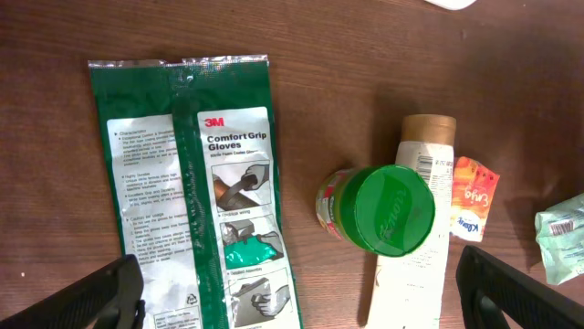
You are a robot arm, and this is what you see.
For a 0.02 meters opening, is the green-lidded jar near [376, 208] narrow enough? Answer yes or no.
no
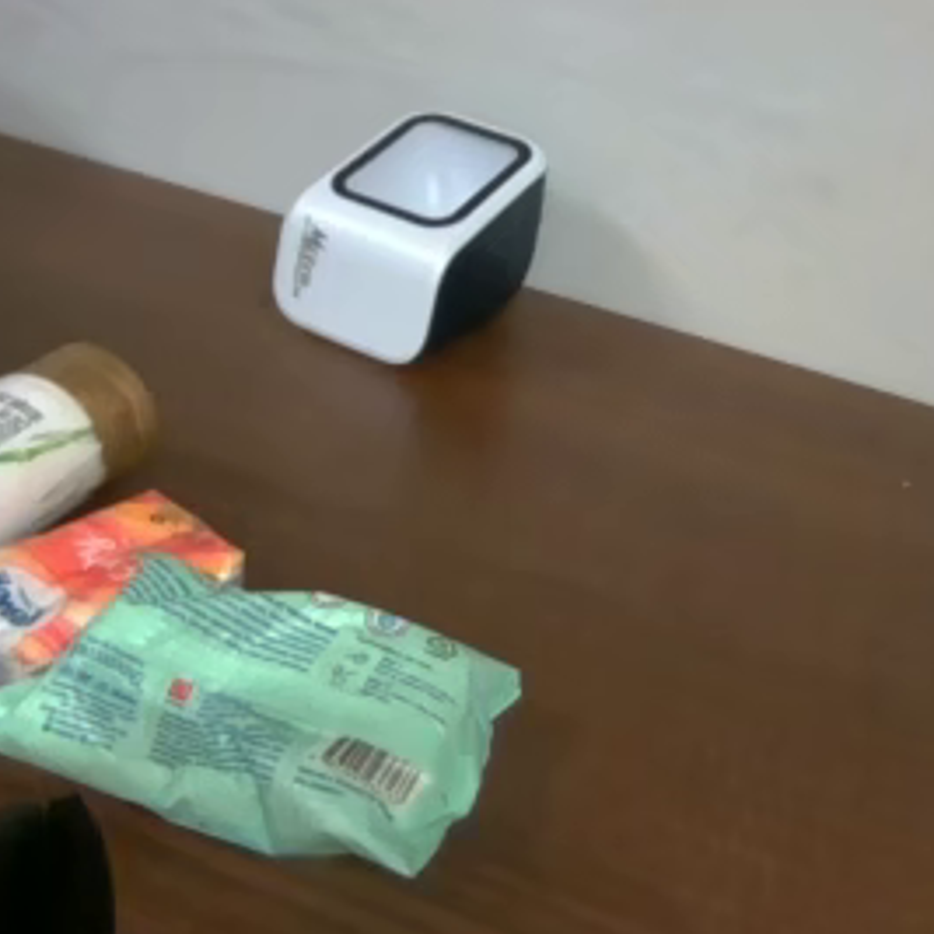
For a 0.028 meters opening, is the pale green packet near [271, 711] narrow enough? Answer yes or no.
no
